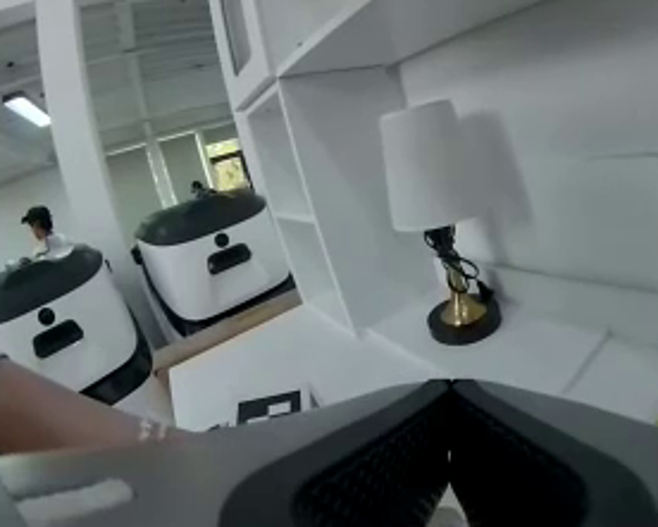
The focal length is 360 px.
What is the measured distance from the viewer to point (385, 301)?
728mm

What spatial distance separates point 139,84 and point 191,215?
3063mm

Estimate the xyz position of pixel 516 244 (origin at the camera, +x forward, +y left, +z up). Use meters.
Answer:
(0.558, -0.315, 0.027)

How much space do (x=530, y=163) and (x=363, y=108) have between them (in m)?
0.328

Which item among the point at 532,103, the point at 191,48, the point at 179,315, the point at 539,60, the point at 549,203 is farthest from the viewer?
the point at 191,48

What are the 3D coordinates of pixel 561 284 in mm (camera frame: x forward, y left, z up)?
(486, -356, -44)

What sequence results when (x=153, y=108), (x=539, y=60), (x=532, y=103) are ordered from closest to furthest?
(x=539, y=60) → (x=532, y=103) → (x=153, y=108)

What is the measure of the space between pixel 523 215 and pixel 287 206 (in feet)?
1.804

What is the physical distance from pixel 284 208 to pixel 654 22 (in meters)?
0.797

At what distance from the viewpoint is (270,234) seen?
1.513 metres

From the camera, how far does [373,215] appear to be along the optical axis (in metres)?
0.687

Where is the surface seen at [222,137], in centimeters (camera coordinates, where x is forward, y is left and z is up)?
(509.9, 155.2, 171.3)

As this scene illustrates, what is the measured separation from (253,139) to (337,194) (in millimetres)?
306

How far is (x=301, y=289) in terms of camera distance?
94.4 centimetres

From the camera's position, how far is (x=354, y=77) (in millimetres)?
622

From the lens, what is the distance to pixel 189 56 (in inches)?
133.87

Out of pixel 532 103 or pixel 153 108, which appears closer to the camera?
pixel 532 103

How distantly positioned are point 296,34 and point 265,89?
0.116m

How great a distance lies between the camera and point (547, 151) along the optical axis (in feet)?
1.421

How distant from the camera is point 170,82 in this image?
3.946m

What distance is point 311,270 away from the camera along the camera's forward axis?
0.943 m

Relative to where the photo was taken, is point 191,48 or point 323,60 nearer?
point 323,60

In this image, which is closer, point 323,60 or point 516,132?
point 516,132
